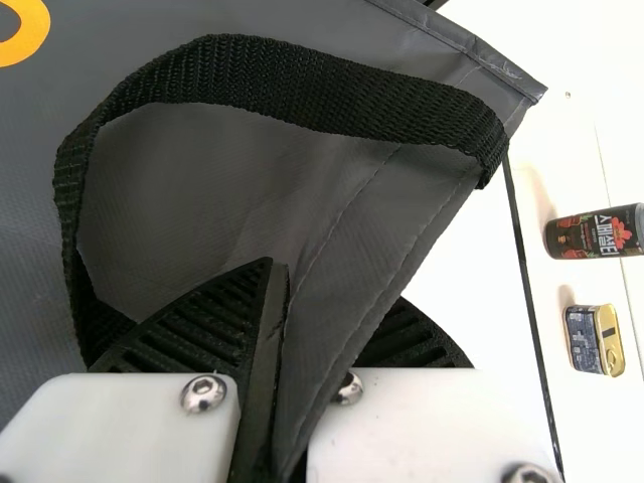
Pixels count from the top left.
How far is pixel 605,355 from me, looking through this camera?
52.7cm

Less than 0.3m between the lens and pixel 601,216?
No

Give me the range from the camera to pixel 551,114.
63.2cm

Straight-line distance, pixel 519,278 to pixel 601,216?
12.5cm

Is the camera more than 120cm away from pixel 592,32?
No

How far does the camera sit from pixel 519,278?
52.4cm

